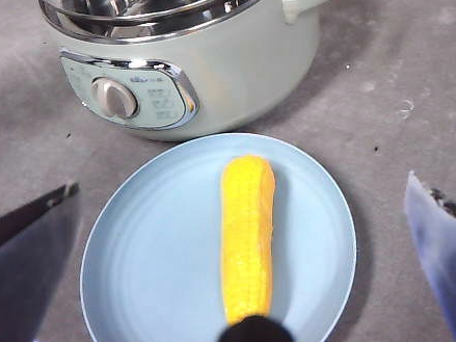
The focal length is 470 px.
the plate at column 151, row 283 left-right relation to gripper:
Left
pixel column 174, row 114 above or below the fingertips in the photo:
Above
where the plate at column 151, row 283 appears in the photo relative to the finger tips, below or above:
Below
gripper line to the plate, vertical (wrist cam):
Down by 17 centimeters
